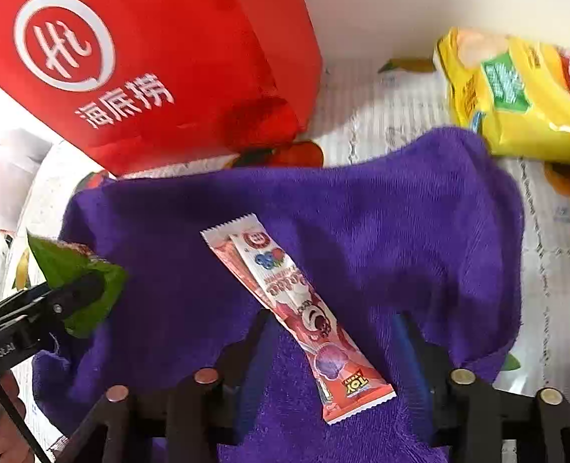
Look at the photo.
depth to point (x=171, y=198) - 20.7 cm
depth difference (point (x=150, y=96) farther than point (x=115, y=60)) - 3.2 cm
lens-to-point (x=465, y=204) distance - 12.9 cm
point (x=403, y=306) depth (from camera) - 15.2 cm
